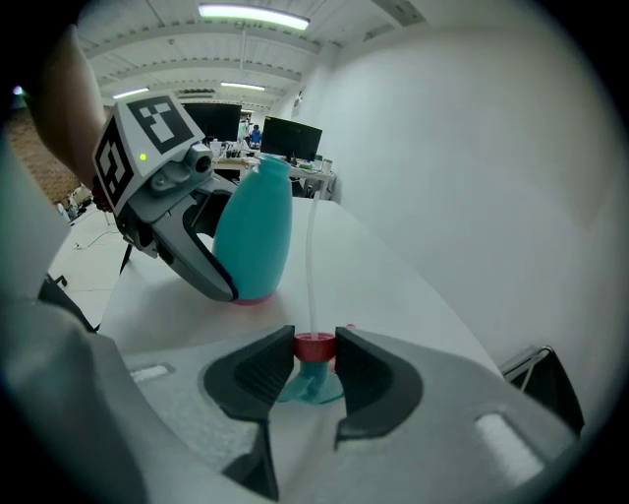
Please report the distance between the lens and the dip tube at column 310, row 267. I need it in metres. 0.256 metres.
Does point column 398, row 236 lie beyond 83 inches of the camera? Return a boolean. False
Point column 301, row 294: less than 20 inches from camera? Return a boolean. True
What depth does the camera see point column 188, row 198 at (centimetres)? 10.4 centimetres.
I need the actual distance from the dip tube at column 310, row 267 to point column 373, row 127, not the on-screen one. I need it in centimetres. 146.2 centimetres.
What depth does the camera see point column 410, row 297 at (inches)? 10.5 inches.
